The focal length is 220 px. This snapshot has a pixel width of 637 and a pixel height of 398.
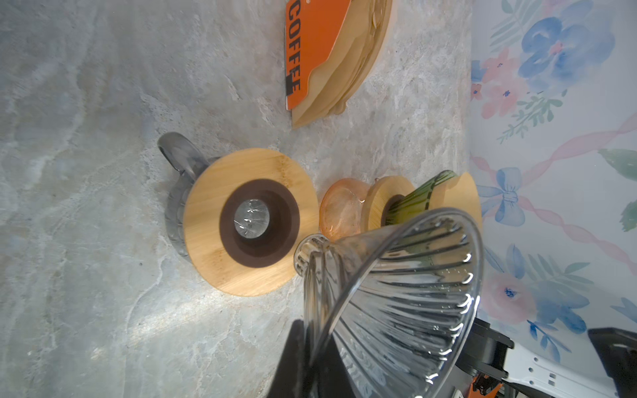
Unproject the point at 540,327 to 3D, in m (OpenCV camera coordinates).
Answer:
(0.597, 0.303, 0.582)

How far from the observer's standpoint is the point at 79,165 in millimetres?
183

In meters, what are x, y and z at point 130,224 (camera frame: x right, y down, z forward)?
(-0.168, 0.018, 0.204)

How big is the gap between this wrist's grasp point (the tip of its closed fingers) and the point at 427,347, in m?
0.082

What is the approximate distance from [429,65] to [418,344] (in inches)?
19.55

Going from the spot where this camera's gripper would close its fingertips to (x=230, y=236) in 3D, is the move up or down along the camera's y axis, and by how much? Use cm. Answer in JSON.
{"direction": "up", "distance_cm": 3.0}

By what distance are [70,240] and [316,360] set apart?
0.761 feet

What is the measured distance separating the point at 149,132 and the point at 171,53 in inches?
2.91

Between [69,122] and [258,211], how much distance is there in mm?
166

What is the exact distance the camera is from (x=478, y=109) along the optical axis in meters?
0.604

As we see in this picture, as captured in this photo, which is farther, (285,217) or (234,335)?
(234,335)

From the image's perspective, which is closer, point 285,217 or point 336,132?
point 285,217

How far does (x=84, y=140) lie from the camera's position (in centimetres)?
18.3

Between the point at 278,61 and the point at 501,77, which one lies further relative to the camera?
the point at 501,77

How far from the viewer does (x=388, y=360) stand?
13.2cm

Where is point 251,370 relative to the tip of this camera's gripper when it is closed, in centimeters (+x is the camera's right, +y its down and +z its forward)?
(-7.8, 14.9, 19.3)

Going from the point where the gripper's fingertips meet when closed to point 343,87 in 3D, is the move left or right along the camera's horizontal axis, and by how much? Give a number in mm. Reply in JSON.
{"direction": "right", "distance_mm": 36}

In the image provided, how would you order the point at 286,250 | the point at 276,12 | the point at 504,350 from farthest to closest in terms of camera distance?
the point at 504,350 → the point at 276,12 → the point at 286,250

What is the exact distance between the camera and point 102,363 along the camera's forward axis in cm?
20.2

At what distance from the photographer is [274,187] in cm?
16.5

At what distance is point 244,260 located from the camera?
15.7cm

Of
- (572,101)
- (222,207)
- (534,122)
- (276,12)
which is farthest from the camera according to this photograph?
(534,122)

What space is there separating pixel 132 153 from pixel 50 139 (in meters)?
0.050

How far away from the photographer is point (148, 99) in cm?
20.4

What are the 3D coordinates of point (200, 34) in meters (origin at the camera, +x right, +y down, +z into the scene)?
(-0.113, -0.158, 0.223)

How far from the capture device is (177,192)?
206 millimetres

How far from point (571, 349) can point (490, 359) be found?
39.4 centimetres
